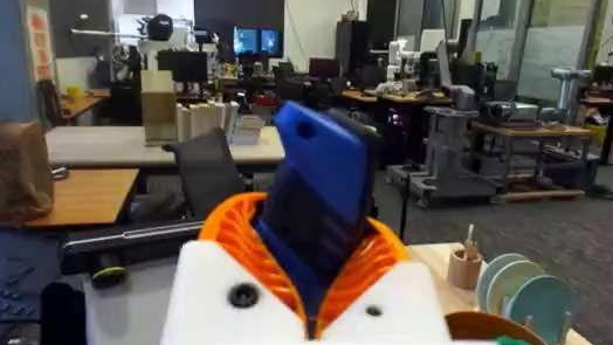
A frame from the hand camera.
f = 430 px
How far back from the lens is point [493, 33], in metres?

Its depth is about 6.290 m.

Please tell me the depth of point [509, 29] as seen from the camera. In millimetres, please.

Close to 6083 mm.

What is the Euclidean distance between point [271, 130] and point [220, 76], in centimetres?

~348.8 cm

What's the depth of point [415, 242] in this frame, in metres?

Point [415, 242] sits about 3.300 m away.

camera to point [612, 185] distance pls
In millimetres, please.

About 5114 mm.

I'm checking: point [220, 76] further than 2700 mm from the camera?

yep

